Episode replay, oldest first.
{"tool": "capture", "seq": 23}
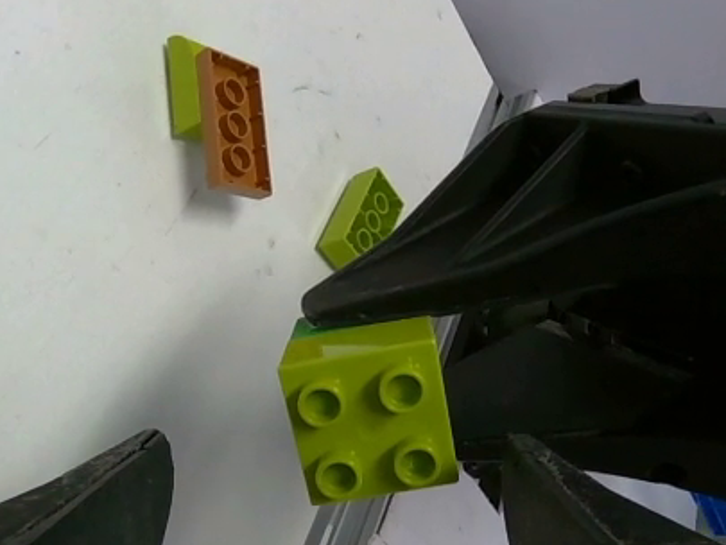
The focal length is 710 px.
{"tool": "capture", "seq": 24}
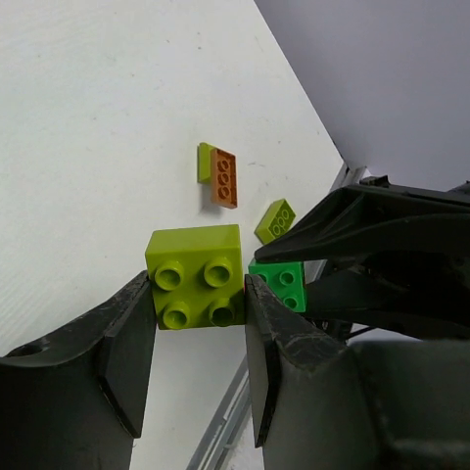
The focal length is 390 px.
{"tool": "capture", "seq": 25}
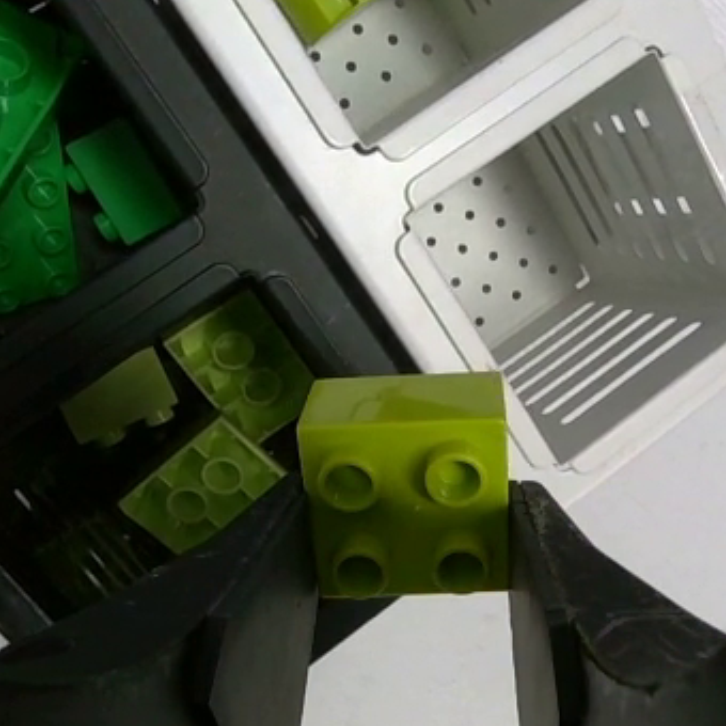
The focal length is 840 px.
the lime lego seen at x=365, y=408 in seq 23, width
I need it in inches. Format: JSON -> {"answer_in": 1.2}
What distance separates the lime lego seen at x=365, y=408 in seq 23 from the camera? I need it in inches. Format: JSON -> {"answer_in": 5.5}
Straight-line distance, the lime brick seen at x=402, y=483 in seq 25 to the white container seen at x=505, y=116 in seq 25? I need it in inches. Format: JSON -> {"answer_in": 3.9}
